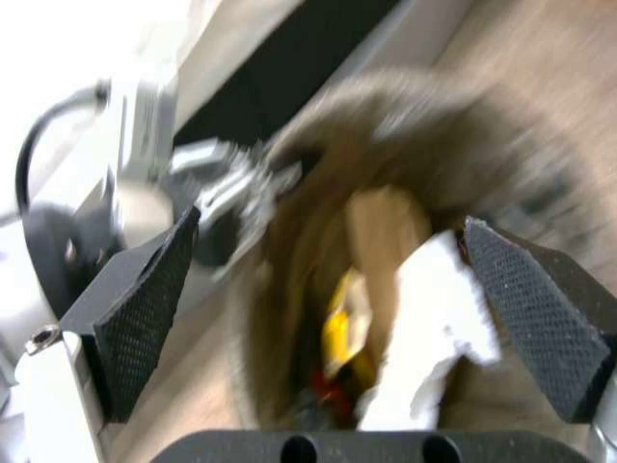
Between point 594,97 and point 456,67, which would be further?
point 456,67

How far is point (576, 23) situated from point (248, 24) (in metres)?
0.70

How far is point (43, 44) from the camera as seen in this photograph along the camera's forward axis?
34.1 centimetres

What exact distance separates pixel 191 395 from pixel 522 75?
2.839ft

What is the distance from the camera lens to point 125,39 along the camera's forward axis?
0.36 m

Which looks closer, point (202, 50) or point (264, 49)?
point (202, 50)

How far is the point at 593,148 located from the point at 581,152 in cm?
1.8

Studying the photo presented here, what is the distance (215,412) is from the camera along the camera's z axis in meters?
0.60

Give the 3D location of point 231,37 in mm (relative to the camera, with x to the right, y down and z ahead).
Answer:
(-114, -210, 452)

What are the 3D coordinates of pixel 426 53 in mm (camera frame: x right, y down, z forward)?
(280, -319, 749)

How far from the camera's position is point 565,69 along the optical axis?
0.63 meters

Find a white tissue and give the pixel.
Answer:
[438,328]

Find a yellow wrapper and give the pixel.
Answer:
(344, 322)

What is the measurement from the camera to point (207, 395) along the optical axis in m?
0.62

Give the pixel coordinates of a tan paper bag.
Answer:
(385,231)

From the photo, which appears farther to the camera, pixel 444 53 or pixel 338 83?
pixel 444 53

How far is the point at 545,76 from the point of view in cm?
64.0

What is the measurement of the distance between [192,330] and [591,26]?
98.6cm

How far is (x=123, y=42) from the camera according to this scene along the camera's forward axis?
1.185 feet

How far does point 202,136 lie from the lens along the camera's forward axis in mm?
526
